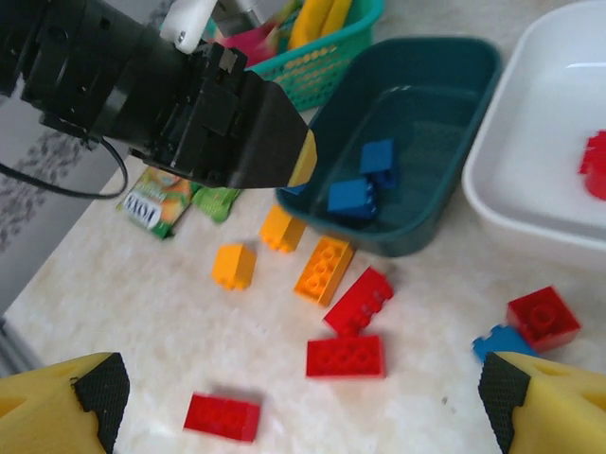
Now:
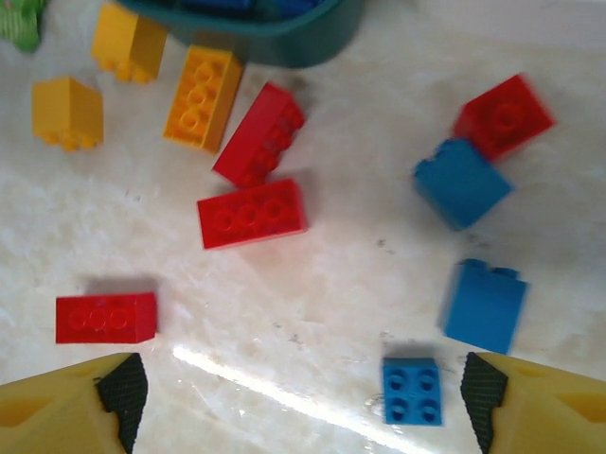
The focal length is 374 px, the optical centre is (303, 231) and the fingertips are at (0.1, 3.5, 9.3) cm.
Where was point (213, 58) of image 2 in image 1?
[336, 244]
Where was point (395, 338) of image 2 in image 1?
out of view
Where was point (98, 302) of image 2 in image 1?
[220, 403]
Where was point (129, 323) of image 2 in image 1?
[237, 426]
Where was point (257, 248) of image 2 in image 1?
[344, 384]
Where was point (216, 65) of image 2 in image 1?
[337, 249]
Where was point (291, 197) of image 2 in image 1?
[376, 349]
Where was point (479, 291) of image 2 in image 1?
out of view
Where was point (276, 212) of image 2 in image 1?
[363, 359]
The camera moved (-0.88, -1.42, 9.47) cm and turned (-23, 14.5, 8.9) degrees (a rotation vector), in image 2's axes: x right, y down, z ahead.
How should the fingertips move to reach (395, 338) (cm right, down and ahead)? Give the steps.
Same point in image 1: out of view, so can't triangulate
Depth by eye ≈ 22.5 cm
Right of the camera = (x − centre x) × depth ÷ focal length = (395 − 303) × 22.5 ÷ 374 = 5.5 cm
Down from the camera = (y − centre y) × depth ÷ focal length = (338 − 231) × 22.5 ÷ 374 = 6.4 cm
From the fingertips = (right, down, depth) − fingertips = (5.5, 6.4, 22.5) − (0.1, 3.5, 9.3) = (5.4, 2.9, 13.2) cm
Between the fingers? no
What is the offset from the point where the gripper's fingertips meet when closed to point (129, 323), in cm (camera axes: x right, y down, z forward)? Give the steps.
Same point in image 1: (237, 426)
Lens distortion: small
Without the rotation = (237, 426) rotated by (23, -14.5, -8.9) degrees = (166, 281)
Parallax in y = 281 − 323 = -42 px
Pixels from centre = 281 − 231 = 50 px
Depth = (focal length × move down − pixels from centre × move ahead) ÷ parallax = (374 × (-1.42) − 50 × 9.47) ÷ (-42) = (-531.08 − 473.5) ÷ (-42) = -1004.58 ÷ (-42) = 23.9 cm
Right of the camera ≈ -11.2 cm
Down from the camera ≈ 6.0 cm
From the fingertips = (right, down, depth) − fingertips = (-11.2, 6.0, 23.9) − (0.1, 3.5, 9.3) = (-11.3, 2.5, 14.6) cm
Between the fingers? no
